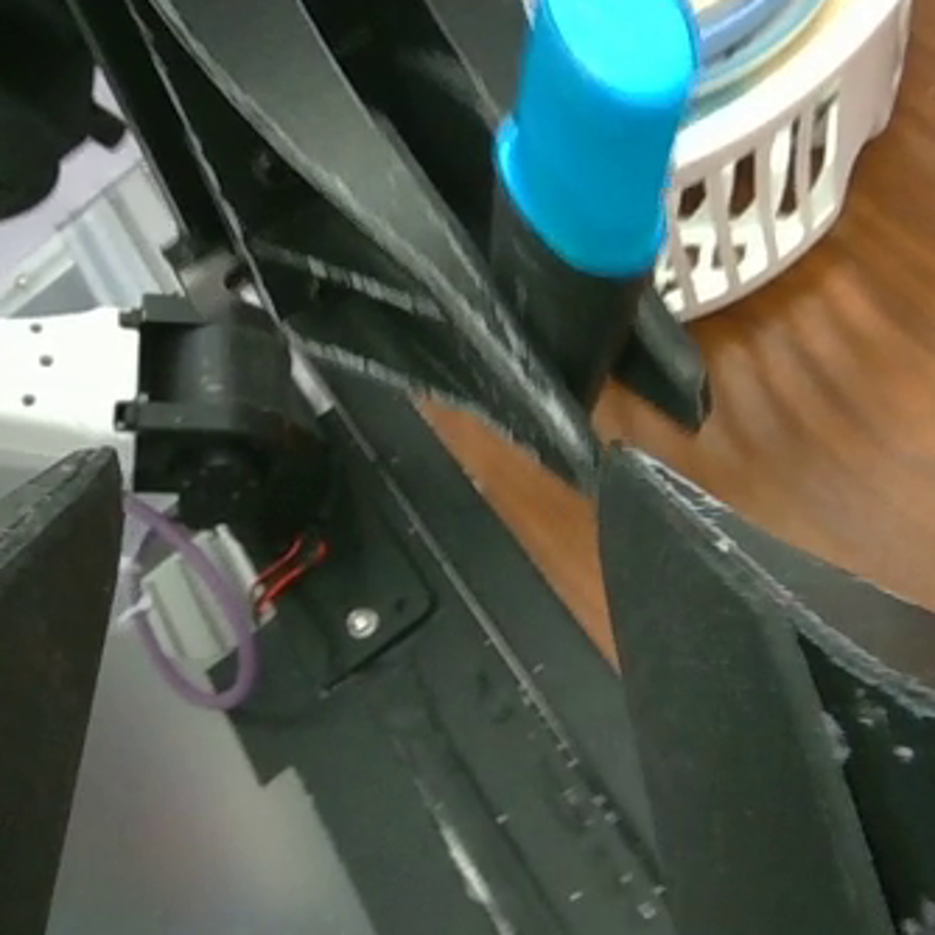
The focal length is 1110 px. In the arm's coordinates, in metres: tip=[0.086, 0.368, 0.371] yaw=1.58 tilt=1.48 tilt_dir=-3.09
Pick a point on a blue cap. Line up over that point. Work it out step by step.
Blue cap: pixel (611, 57)
Spot straight below the gripper: (747, 861)
Offset right in the picture ≈ 0.048 m (as if seen from straight overhead; perspective puts the point's pixel left of the landing spot)
Offset up in the picture ≈ 0.018 m
Picture right, in the arm's axes = (cos(yaw), sin(yaw)) = (cos(1.58), sin(1.58)) = (-0.009, 1.000)
Picture up, in the arm's axes = (-sin(yaw), cos(yaw)) = (-1.000, -0.009)
Move = offset right × picture right + offset up × picture up = 0.048 × (-0.009, 1.000) + 0.018 × (-1.000, -0.009) = (-0.018, 0.048) m
Goal = tip + move = (0.086, 0.368) + (-0.018, 0.048) = (0.068, 0.416) m
Distance to move = √((-0.018)² + 0.048²) = 0.051 m
Lined up before moving (within 0.02 m)? 0.051 ≥ 0.02, so no
